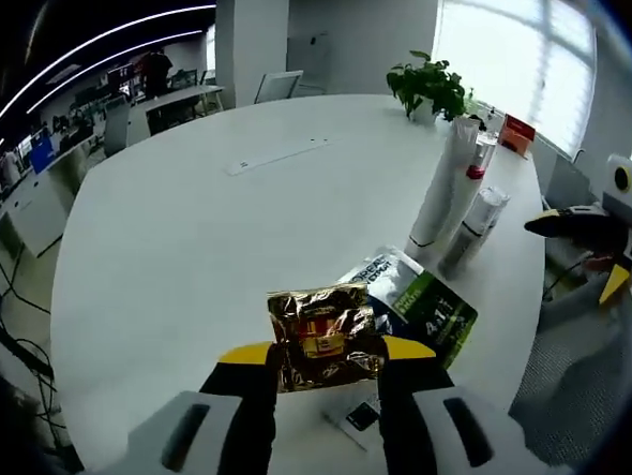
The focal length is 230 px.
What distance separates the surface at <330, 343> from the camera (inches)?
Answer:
4.4 inches
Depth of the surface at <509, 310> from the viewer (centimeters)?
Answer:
21.8 centimeters
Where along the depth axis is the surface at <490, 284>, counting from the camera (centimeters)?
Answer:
25.1 centimeters
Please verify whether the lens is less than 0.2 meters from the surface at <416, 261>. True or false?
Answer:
false
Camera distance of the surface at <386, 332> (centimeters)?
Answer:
21.0 centimeters
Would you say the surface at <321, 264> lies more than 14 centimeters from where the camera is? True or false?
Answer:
true
